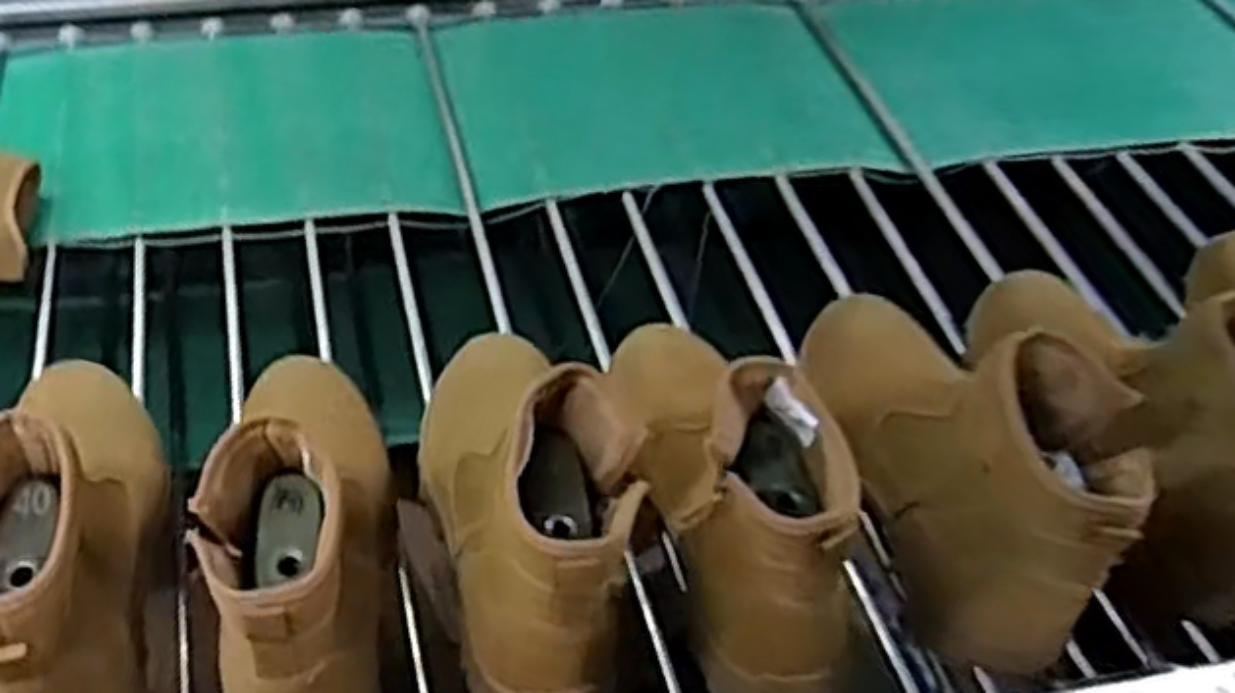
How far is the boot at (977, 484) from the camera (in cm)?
75.3
